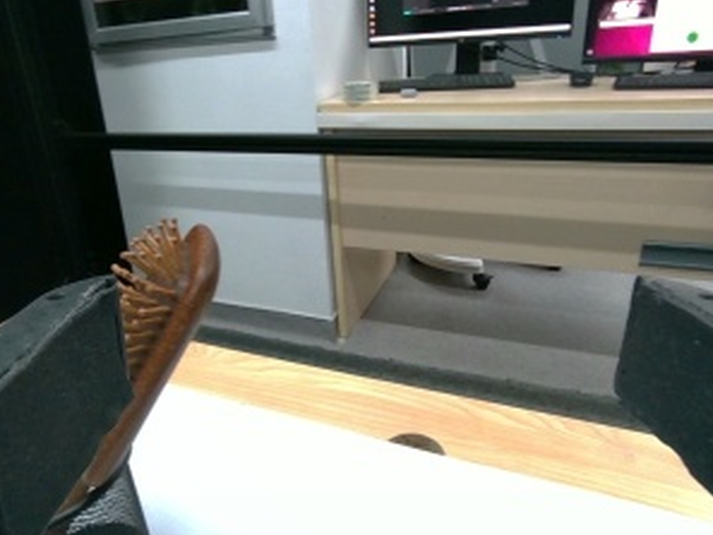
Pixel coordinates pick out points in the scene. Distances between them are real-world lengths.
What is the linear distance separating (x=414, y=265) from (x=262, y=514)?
1.85 m

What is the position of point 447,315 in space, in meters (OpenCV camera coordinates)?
(0.304, 0.161, 1.790)

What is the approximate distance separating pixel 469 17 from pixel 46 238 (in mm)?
1398

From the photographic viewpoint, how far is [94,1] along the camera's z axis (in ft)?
4.73

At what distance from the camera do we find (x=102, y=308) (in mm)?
83

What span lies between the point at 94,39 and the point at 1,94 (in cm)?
31.6

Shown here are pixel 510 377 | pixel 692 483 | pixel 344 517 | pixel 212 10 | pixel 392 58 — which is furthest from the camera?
pixel 392 58

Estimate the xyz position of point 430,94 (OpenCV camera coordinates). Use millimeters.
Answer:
(200, -473, 1432)

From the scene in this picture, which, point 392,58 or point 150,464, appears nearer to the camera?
point 150,464

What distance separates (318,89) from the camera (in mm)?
1365

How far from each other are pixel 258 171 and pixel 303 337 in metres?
0.56

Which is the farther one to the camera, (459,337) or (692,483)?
(459,337)

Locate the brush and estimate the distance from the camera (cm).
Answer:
(169, 289), 21.6 cm

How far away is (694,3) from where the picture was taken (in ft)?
4.22

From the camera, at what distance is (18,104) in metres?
1.30

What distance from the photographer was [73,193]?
1419mm

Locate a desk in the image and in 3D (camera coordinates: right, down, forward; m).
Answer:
(558, 202), at (0.482, -0.157, 1.285)

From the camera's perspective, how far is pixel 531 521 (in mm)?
336

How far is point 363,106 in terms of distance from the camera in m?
1.34
